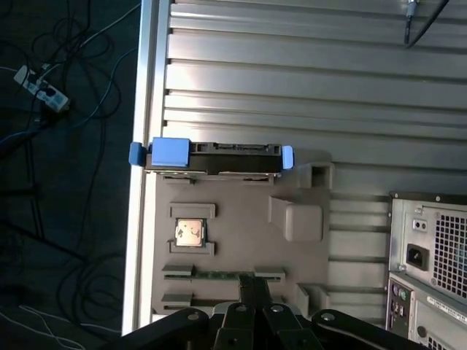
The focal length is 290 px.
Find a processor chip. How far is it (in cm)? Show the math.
Position in the image: (188, 229)
Edges: (175, 232), (203, 232)
Size in pixels = 203 − 175 = 28 px
Real size ≈ 3.4 cm
Depth = focal length × real size ÷ size in pixels = 290 × 3.4 ÷ 28 = 35.2 cm
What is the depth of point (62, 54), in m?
1.178
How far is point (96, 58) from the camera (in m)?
1.186
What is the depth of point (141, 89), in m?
0.365
